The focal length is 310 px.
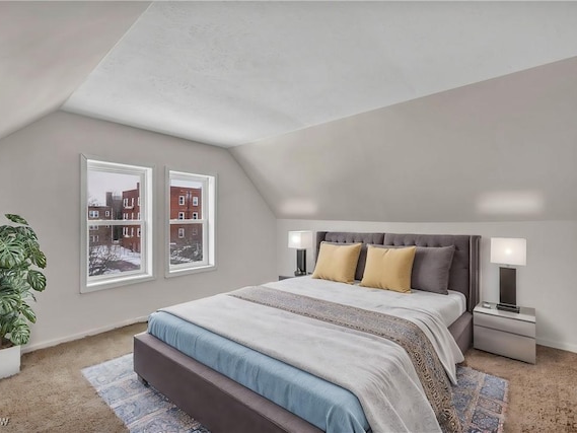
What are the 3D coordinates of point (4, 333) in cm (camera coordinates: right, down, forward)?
(-234, 96, 247)

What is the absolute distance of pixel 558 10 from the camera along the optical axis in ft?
5.34

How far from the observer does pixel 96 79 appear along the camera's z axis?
7.97 ft

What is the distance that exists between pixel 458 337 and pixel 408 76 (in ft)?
7.52

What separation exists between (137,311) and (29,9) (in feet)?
11.4

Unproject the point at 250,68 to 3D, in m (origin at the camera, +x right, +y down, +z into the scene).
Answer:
(-0.27, -1.07, 2.24)

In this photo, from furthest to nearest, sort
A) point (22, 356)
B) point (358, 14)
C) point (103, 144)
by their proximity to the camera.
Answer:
point (103, 144)
point (22, 356)
point (358, 14)

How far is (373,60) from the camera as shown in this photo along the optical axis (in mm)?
2117

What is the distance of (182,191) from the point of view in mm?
4413

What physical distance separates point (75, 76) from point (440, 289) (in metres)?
3.77

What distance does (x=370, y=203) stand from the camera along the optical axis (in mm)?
4217

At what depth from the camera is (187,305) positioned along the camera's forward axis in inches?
106

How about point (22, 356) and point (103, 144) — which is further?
point (103, 144)

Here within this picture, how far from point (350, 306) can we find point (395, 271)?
3.00 feet

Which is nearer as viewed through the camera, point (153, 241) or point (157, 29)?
point (157, 29)

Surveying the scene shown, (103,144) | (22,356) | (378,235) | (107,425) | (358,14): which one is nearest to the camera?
(358,14)

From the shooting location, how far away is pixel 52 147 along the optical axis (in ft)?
10.2

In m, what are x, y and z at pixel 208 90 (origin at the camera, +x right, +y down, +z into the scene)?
(-0.69, -1.08, 2.64)

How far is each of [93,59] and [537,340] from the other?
4.74 meters

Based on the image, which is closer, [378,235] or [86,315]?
[86,315]

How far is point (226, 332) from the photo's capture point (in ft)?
6.93

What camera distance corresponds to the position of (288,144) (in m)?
4.01

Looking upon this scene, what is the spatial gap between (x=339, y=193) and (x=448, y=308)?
2003 millimetres
